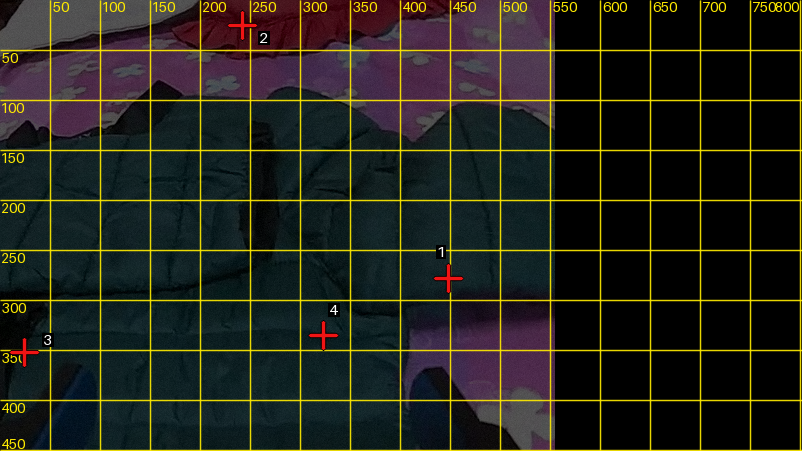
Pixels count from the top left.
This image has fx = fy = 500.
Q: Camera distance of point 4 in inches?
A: Somewhere near 9.3 inches.
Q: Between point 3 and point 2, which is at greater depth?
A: That would be point 2.
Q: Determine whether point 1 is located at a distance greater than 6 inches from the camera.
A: Yes.
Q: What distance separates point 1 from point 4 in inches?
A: 2.6 inches or so.
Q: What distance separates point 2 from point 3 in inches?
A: It's about 17.4 inches.
